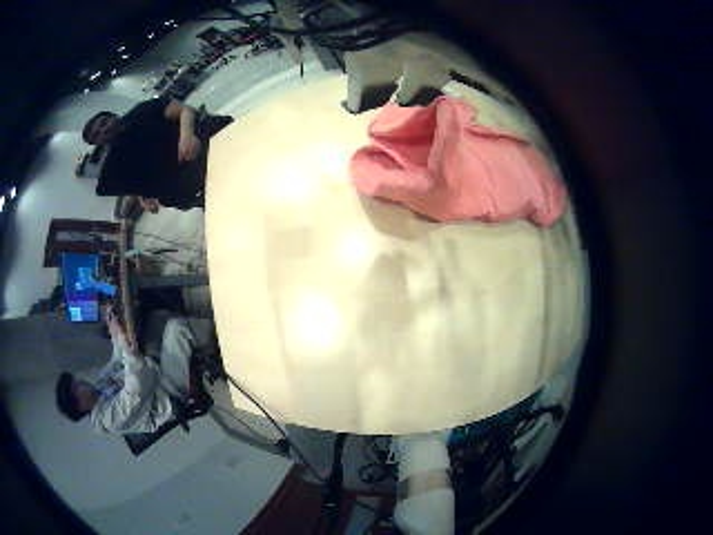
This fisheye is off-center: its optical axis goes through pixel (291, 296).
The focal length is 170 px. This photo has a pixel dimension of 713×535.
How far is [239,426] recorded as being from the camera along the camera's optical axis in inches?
57.62

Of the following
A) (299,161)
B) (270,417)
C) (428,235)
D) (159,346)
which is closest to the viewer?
(428,235)

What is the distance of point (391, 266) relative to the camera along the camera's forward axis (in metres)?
0.203

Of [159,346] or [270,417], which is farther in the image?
[159,346]

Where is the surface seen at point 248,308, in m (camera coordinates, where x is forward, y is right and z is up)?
(0.315, -0.083, -0.023)

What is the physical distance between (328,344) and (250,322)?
154 millimetres

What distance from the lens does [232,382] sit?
0.355 m

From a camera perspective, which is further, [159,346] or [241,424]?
[241,424]

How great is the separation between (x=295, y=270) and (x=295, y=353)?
0.460 ft

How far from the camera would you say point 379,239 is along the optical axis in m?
0.206

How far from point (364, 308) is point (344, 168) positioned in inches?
8.66

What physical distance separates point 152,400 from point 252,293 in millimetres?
965

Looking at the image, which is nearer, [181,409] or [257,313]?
[257,313]

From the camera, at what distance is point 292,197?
0.255 m

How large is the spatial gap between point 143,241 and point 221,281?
2905 mm

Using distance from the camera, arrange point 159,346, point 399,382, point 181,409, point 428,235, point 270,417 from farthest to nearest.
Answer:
point 159,346 → point 181,409 → point 270,417 → point 399,382 → point 428,235

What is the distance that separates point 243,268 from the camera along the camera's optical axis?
0.313 metres

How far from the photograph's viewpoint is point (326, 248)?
0.241 meters

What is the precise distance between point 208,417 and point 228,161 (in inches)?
94.39

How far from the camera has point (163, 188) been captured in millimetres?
667

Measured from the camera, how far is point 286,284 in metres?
0.275

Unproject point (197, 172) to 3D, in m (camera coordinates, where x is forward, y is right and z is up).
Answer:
(0.722, -0.534, 0.704)

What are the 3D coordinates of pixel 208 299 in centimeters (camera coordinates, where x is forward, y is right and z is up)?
(152.0, -80.9, -3.1)
